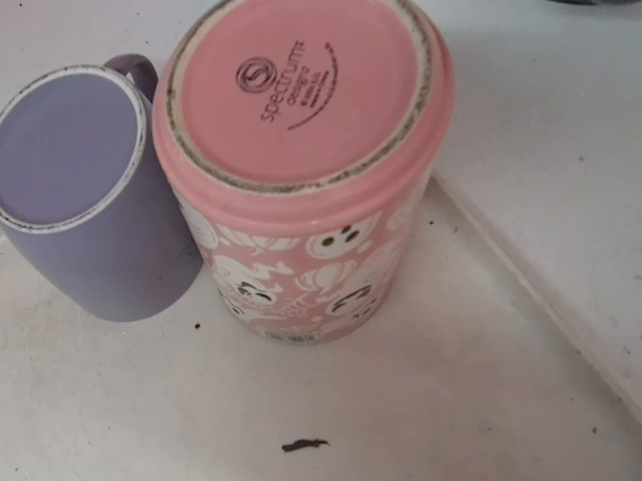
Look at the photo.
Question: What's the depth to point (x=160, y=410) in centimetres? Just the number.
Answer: 22.3

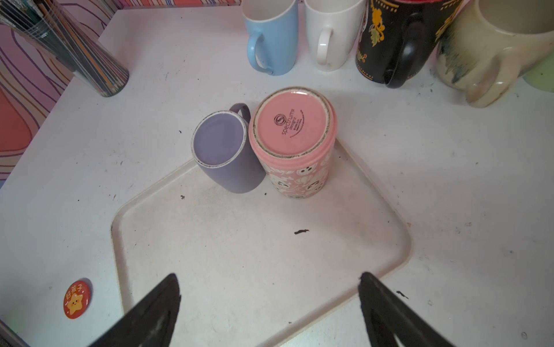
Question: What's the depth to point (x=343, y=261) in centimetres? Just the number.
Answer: 23.9

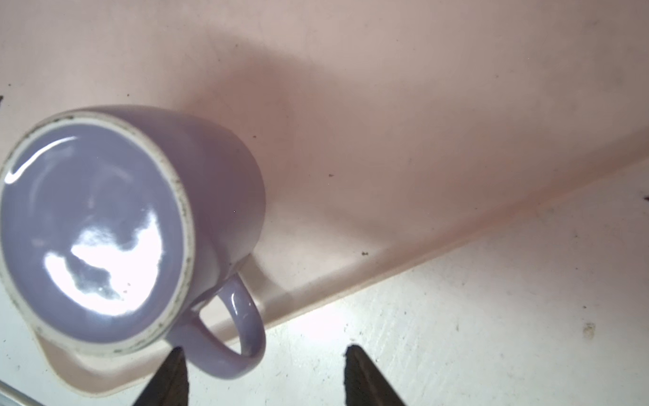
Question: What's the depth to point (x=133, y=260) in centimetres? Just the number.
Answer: 9.0

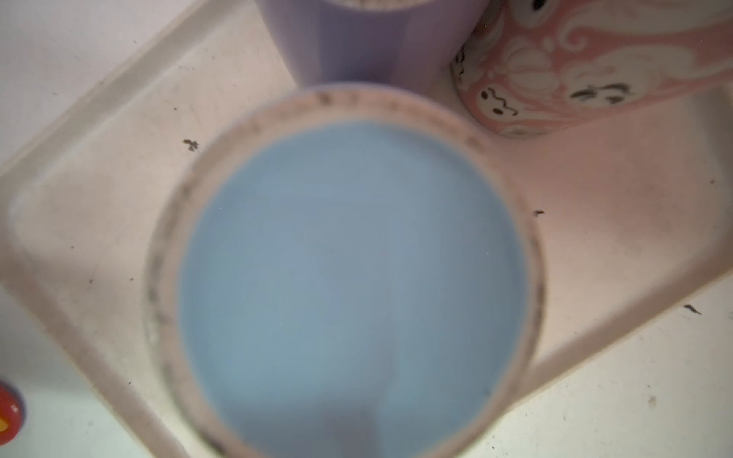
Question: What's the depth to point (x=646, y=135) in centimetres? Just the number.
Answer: 14.5

